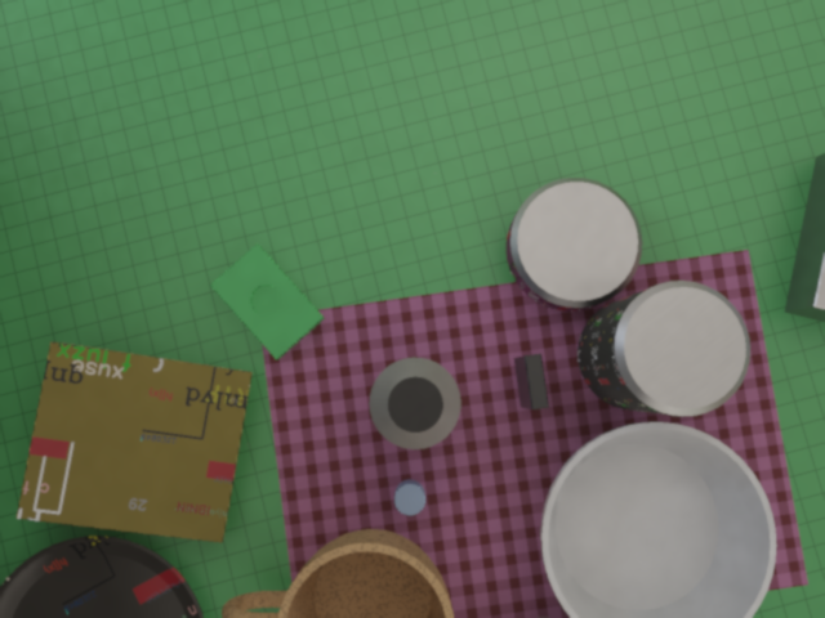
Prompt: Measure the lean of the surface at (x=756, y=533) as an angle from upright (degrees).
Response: 10°

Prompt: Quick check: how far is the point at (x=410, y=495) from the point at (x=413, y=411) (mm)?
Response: 102 millimeters

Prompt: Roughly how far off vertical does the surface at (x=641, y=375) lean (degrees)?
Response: 89°

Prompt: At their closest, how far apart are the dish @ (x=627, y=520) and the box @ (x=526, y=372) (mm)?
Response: 32 millimeters

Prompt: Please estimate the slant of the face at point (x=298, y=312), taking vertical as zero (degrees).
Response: 90°

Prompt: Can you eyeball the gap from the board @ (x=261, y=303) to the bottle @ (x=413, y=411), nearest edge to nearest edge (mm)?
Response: 55 millimeters

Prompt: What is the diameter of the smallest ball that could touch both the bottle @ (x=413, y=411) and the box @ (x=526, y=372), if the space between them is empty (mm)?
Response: 43 millimeters

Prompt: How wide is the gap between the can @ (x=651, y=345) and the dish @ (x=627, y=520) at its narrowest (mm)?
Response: 6 millimeters

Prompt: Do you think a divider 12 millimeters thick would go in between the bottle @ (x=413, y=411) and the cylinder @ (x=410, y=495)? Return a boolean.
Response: true

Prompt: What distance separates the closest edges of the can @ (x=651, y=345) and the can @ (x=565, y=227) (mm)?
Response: 3 millimeters

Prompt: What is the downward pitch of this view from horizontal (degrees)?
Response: 85°

